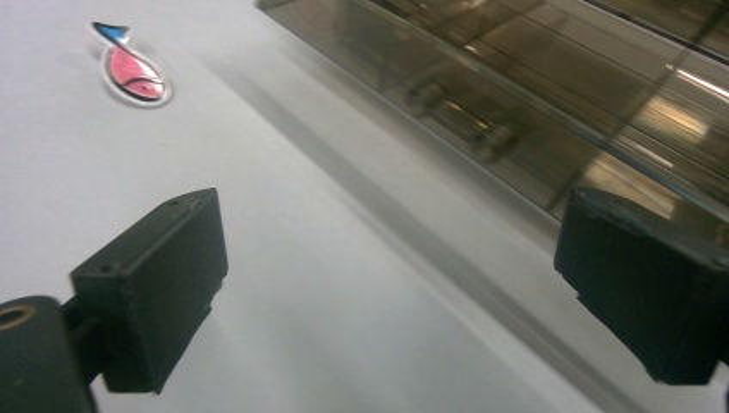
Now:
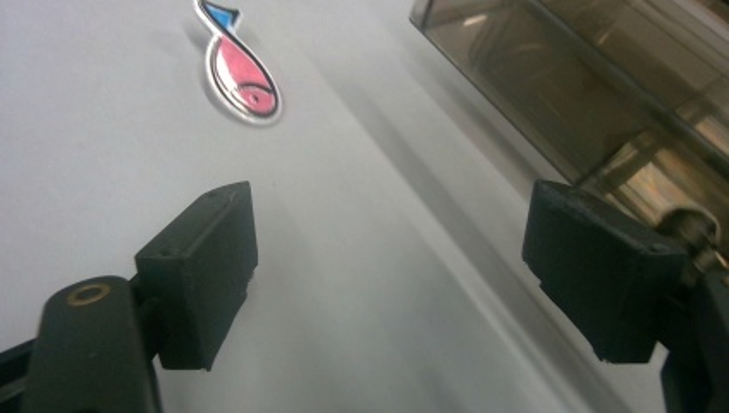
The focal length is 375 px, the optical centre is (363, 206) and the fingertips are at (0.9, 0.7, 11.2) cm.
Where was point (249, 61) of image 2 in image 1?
[139, 62]
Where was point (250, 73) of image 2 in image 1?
[140, 70]
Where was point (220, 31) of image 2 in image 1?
[112, 43]
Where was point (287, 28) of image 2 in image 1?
[176, 37]
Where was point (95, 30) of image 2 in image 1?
[9, 58]
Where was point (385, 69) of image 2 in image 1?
[264, 56]
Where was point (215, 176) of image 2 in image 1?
[117, 147]
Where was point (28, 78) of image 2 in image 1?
out of view
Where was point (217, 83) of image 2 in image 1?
[113, 81]
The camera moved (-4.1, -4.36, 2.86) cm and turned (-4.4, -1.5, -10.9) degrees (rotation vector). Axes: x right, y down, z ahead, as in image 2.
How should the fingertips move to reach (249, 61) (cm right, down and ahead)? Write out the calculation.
Same point in image 1: (139, 62)
Lens distortion: small
Corrected for the turn = (139, 62) rotated by (4.4, 1.5, 10.9) degrees = (179, -10)
Parallax in y = -10 - 61 = -71 px
Pixels from centre = -10 - 206 = -216 px
Depth = (focal length * move down - pixels from centre * move ahead) / parallax = (375 * (-4.36) - (-216) * 2.86) / (-71) = (-1635 - (-617.76)) / (-71) = -1017.24 / (-71) = 14.3 cm
Right of the camera = (x - centre x) * depth / focal length = (249 - 363) * 14.3 / 375 = -4.3 cm
Down from the camera = (y - centre y) * depth / focal length = (61 - 206) * 14.3 / 375 = -5.5 cm
From the fingertips = (right, down, depth) - fingertips = (-4.3, -5.5, 14.3) - (0.9, 0.7, 11.2) = (-5.2, -6.2, 3.1) cm
Between the fingers? no
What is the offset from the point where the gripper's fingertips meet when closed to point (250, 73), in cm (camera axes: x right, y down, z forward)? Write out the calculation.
Same point in image 1: (140, 70)
Lens distortion: small
Corrected for the turn = (140, 70) rotated by (4.4, 1.5, 10.9) degrees = (178, -1)
Parallax in y = -1 - 73 = -74 px
Pixels from centre = -1 - 206 = -207 px
Depth = (focal length * move down - pixels from centre * move ahead) / parallax = (375 * (-4.36) - (-207) * 2.86) / (-74) = (-1635 - (-592.02)) / (-74) = -1042.98 / (-74) = 14.1 cm
Right of the camera = (x - centre x) * depth / focal length = (250 - 363) * 14.1 / 375 = -4.2 cm
Down from the camera = (y - centre y) * depth / focal length = (73 - 206) * 14.1 / 375 = -5.0 cm
From the fingertips = (right, down, depth) - fingertips = (-4.2, -5.0, 14.1) - (0.9, 0.7, 11.2) = (-5.1, -5.7, 2.9) cm
Between the fingers? no
